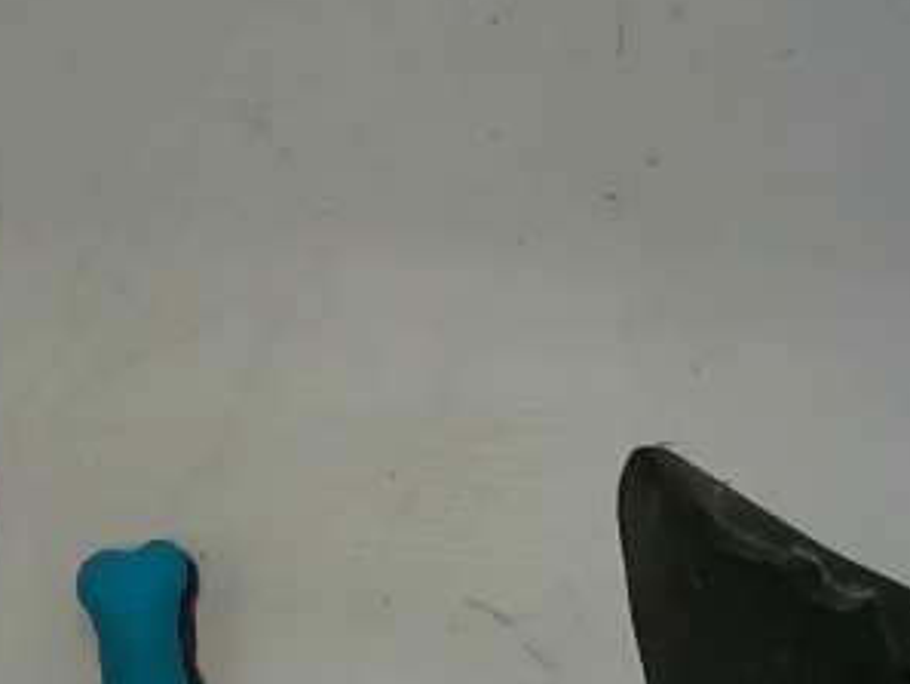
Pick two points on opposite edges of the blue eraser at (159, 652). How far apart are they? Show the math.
Real size ≈ 3.2 cm
Opposite edges: (98, 661), (196, 648)
Apparent size = √((196 − 98)² + (661 − 648)²) = 99 px
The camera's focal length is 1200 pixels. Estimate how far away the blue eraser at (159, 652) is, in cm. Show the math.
Depth = focal length × real size ÷ apparent size = 1200 × 3.2 ÷ 99 = 38.8 cm
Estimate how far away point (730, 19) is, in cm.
47.6
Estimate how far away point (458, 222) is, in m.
0.460
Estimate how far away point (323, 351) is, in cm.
44.8
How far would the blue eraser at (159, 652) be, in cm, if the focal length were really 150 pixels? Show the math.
Depth = focal length × real size ÷ apparent size = 150 × 3.2 ÷ 99 = 4.8 cm
